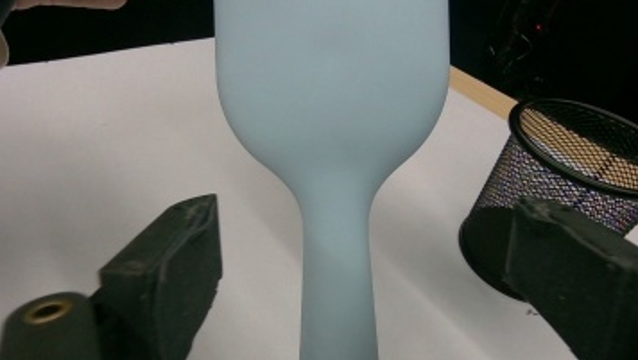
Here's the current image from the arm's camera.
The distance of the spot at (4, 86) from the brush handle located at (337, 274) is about thirty-nine centimetres.
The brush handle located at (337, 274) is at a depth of eleven centimetres.
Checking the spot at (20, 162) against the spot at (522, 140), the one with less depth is the spot at (522, 140).
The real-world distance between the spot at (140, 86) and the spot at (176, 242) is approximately thirty-six centimetres.
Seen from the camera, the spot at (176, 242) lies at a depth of seven centimetres.
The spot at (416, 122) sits twelve centimetres from the camera.
